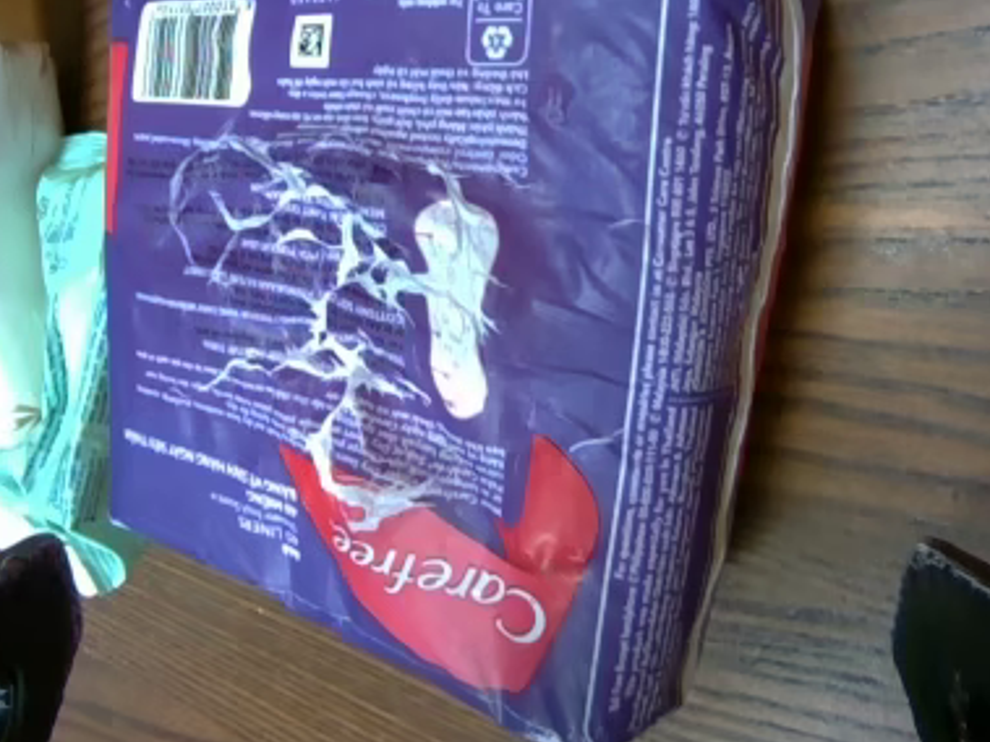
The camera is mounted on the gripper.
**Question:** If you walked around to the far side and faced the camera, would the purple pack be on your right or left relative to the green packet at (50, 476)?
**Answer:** left

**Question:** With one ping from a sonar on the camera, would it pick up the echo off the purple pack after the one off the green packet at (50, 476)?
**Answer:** no

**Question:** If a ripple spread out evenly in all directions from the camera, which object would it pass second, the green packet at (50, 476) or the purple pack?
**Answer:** the green packet

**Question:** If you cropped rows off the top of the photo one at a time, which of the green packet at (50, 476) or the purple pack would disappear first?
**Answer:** the purple pack

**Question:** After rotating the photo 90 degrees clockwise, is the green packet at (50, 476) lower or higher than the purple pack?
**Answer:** higher

